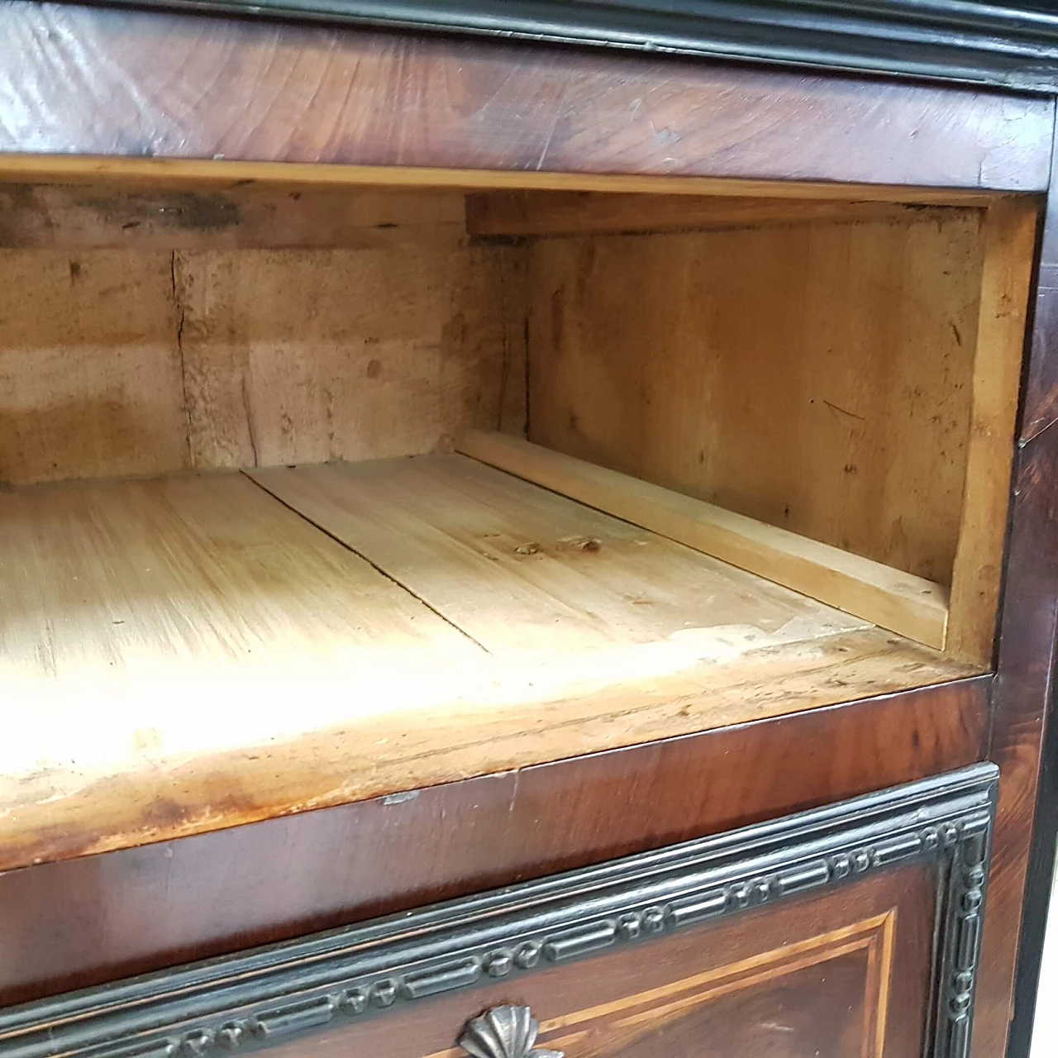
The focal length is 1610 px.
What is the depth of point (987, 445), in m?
0.722
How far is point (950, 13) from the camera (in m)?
0.637
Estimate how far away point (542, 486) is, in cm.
106.7
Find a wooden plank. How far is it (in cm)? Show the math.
Location: (543, 569)
Endpoints: (251, 472), (864, 624)
Span in pixels = √((864 - 251)² + (624 - 472)²) = 632 px
True span ≈ 34.0 cm
Depth = focal length · true span / span in pixels = 1610 · 34.0 / 632 = 86.6 cm
